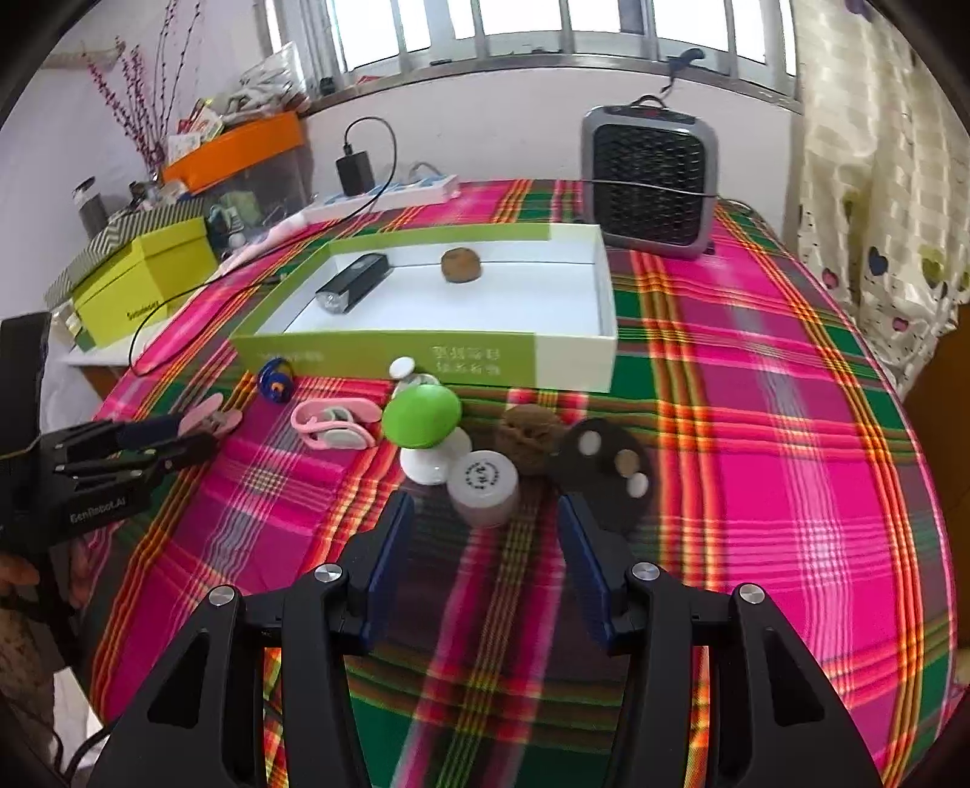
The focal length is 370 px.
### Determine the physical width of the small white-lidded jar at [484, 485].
approx. 2.6 cm

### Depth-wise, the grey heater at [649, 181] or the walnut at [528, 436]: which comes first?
the walnut

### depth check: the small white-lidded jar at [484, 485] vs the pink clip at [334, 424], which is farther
the pink clip

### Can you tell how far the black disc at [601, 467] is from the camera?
approx. 13.3 cm

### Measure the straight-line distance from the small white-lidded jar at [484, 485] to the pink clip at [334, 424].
approx. 8.0 cm

